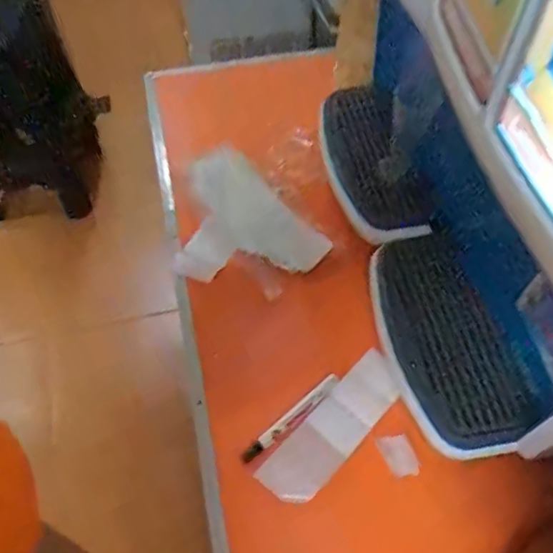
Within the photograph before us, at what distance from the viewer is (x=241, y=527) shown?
0.786 meters

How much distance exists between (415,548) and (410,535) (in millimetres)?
19

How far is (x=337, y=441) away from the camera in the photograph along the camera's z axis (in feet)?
2.083

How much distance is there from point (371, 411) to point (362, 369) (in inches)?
1.95

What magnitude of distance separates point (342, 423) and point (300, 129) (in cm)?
44.7

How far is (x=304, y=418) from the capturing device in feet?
2.112

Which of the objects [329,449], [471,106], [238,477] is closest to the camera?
[471,106]

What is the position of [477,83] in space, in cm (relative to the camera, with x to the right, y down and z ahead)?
(12.9, -12.4, 36.7)

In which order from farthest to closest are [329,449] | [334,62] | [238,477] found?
1. [334,62]
2. [238,477]
3. [329,449]

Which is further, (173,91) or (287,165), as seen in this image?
(287,165)

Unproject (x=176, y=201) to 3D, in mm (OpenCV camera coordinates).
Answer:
(-140, -105, 797)

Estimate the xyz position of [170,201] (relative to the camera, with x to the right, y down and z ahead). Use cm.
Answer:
(-14.6, -10.4, 78.4)

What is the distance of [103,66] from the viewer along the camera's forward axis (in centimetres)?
37.5

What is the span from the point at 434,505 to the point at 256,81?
635 millimetres

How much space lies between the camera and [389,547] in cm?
79.5

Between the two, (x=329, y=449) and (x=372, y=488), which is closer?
(x=329, y=449)

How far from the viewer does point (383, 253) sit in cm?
68.6

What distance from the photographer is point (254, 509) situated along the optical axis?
785 millimetres

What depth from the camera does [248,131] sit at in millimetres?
793

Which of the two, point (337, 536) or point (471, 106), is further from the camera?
point (337, 536)

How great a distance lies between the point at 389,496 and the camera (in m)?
0.797

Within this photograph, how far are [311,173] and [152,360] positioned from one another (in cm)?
40.0

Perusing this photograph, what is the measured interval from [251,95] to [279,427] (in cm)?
43.6
